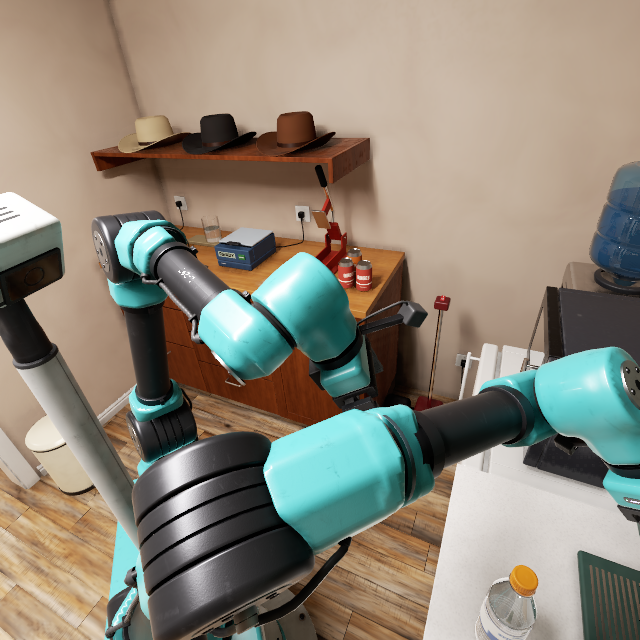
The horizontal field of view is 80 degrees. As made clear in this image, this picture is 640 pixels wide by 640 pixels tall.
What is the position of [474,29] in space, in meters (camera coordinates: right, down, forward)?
(0.546, -1.026, 1.347)

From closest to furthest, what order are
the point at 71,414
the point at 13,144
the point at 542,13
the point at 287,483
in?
the point at 287,483
the point at 71,414
the point at 542,13
the point at 13,144

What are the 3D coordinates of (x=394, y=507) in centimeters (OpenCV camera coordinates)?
(5.5, 13.7, 28.0)

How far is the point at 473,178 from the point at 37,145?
192.3 centimetres

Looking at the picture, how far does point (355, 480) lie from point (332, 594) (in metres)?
1.54

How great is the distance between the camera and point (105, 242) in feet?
1.90

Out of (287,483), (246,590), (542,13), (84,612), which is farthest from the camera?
(84,612)

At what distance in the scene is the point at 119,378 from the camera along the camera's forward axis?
234.3 cm

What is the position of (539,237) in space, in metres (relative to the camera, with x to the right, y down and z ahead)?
(0.928, -0.349, 1.613)

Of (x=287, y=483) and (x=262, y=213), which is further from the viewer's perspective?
(x=262, y=213)

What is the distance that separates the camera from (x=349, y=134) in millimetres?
1719

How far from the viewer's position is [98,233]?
59.5 cm

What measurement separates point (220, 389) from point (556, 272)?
1813mm

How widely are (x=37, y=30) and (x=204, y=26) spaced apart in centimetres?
69.7

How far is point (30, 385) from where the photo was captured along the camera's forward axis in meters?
0.52

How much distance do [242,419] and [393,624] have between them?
1.24 metres

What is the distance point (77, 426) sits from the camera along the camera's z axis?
1.864 ft

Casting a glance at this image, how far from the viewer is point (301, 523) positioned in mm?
254

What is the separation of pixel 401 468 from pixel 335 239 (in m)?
1.66

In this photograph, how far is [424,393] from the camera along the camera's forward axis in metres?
2.32

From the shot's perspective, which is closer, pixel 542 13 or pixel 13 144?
pixel 542 13

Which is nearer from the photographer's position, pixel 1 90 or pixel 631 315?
pixel 631 315

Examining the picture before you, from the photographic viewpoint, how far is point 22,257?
392mm
